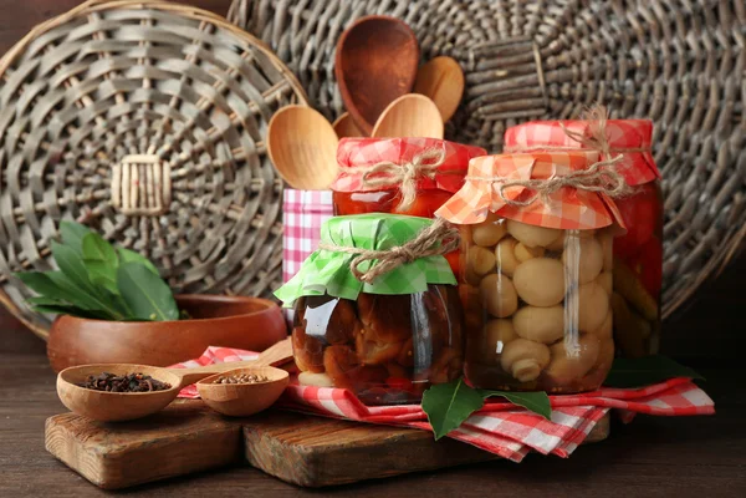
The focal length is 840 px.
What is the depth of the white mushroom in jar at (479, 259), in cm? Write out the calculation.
Edges: (481, 247), (481, 276)
Actual size across the line of sight ≈ 2.5 cm
Size in pixels = 276 − 247 = 29 px
Depth = focal length × actual size / size in pixels = 840 × 2.5 / 29 = 72.4 cm
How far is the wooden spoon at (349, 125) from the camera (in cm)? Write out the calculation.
Edges: (345, 111), (366, 136)
Actual size across the line of sight ≈ 4.2 cm
Size in pixels = √((366 − 345)² + (136 − 111)²) = 33 px
Depth = focal length × actual size / size in pixels = 840 × 4.2 / 33 = 106.9 cm
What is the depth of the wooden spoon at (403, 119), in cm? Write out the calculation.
Edges: (372, 128), (444, 130)
Actual size across the line of sight ≈ 8.3 cm
Size in pixels = √((444 − 372)² + (130 − 128)²) = 72 px
Depth = focal length × actual size / size in pixels = 840 × 8.3 / 72 = 96.8 cm
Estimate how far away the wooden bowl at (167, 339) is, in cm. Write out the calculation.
Edges: (46, 352), (283, 314)
Actual size across the line of sight ≈ 25.6 cm
Size in pixels = √((283 − 46)² + (352 − 314)²) = 240 px
Depth = focal length × actual size / size in pixels = 840 × 25.6 / 240 = 89.6 cm
